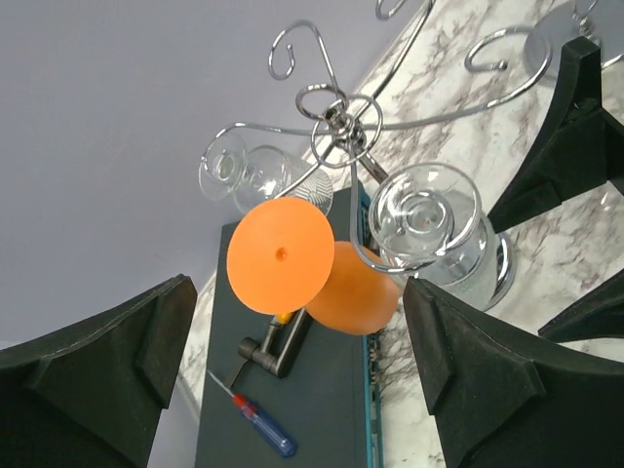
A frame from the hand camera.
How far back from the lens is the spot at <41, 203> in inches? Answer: 20.8in
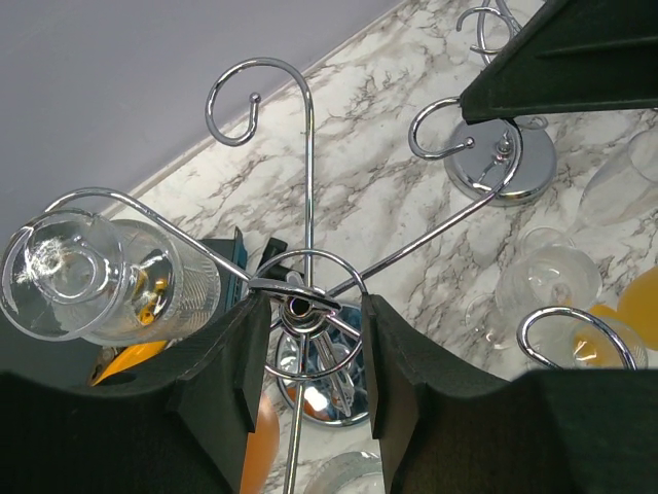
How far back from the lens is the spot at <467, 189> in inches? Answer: 21.2in
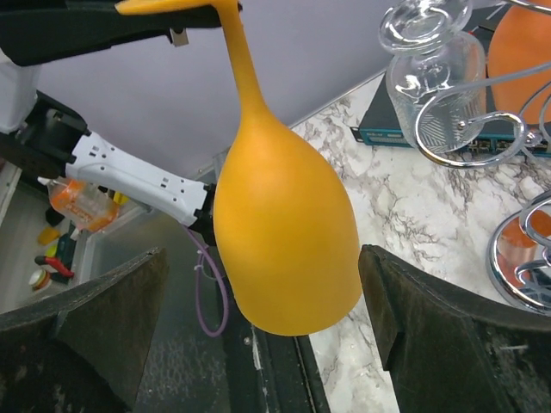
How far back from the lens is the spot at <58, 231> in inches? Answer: 40.2in
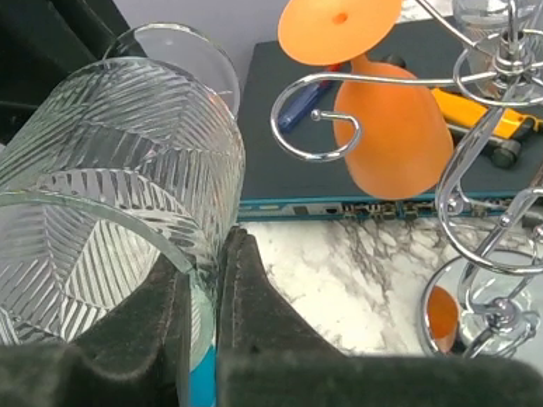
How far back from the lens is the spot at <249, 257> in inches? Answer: 4.9in
